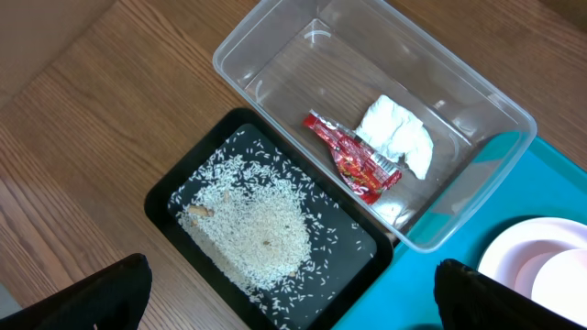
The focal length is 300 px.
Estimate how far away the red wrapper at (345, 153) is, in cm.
36.7
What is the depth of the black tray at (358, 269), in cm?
38.6
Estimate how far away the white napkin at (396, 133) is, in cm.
37.6
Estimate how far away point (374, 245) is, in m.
0.386
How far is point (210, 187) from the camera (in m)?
0.410
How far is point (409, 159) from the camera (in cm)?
36.9
